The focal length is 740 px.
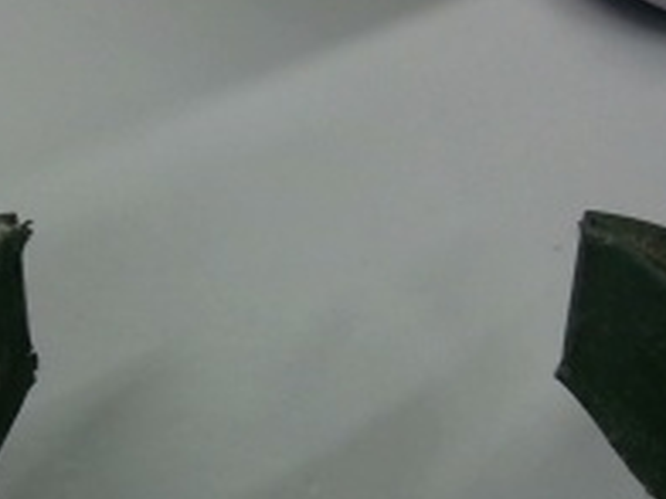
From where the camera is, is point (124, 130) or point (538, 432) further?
point (124, 130)

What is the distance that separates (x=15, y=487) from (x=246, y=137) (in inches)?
3.18

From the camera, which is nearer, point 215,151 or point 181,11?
point 215,151

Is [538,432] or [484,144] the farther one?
[484,144]

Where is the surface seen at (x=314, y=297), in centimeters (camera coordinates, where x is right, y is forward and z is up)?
(-0.4, 13.5, -0.8)

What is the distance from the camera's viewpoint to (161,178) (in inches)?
5.67

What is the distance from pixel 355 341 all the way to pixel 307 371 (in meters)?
0.011

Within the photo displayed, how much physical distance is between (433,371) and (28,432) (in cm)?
6.7

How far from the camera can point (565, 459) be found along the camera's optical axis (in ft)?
0.416

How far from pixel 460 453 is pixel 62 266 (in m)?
0.075

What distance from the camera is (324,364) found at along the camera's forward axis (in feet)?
0.421

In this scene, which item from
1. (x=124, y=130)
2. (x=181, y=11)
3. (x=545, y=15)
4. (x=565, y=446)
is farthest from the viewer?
(x=545, y=15)

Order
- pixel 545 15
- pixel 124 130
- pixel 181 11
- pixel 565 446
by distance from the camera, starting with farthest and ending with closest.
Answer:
1. pixel 545 15
2. pixel 181 11
3. pixel 124 130
4. pixel 565 446

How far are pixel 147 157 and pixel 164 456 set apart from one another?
0.200 feet

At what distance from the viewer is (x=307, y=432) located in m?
0.121

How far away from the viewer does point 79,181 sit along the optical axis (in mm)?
140

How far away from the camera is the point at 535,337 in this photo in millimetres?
139

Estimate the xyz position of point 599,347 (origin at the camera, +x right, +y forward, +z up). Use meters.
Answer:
(0.031, 0.093, -0.012)

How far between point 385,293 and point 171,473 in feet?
0.164

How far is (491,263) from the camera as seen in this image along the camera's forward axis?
0.480 feet

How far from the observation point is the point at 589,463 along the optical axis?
0.417 feet

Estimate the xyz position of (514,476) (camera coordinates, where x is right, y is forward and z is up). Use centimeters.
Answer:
(2.8, 12.4, -3.6)

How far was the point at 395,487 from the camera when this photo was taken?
0.391 feet
